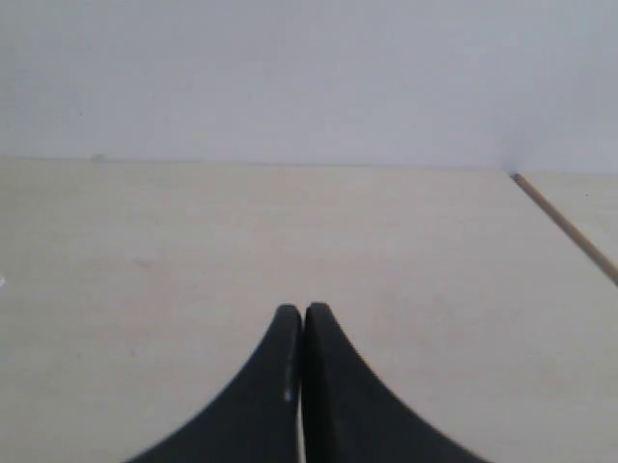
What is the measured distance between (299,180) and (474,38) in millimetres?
292

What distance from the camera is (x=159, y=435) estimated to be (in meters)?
0.318

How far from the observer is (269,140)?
2.218ft

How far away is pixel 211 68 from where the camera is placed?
61.9 cm

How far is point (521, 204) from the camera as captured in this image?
0.633 meters

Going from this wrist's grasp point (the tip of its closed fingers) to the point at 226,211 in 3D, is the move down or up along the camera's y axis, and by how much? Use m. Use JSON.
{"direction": "up", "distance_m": 0.032}

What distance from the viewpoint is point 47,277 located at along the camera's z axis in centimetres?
45.0

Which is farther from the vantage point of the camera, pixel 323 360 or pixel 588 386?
pixel 588 386

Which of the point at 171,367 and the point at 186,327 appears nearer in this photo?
the point at 171,367

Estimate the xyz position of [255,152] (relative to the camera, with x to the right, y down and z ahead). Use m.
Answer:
(-0.075, -0.085, 0.685)

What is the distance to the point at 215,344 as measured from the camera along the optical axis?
389 millimetres

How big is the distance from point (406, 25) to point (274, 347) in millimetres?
588

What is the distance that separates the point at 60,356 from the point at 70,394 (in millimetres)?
41

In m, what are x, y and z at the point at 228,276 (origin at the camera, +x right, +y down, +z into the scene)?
(-0.078, 0.063, 0.467)

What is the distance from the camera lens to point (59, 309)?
0.415 m

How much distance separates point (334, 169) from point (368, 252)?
0.703 ft

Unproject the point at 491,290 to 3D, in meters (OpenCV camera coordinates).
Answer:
(0.181, 0.077, 0.470)

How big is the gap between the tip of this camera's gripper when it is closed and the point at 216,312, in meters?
0.317

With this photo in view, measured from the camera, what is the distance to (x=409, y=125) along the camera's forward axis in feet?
2.221

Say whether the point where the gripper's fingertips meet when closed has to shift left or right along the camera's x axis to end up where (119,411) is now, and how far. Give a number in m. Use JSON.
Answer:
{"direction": "left", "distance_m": 0.129}

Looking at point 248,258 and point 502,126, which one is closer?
point 248,258

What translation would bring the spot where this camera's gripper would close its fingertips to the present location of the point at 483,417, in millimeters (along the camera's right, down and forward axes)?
(126, 115, 223)

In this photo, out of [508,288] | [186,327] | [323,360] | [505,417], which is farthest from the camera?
[508,288]

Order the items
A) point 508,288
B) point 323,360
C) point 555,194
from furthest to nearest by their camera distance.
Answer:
1. point 555,194
2. point 508,288
3. point 323,360

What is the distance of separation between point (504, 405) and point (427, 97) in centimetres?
42.6

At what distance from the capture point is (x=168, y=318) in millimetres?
411

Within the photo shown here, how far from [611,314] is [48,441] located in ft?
1.556
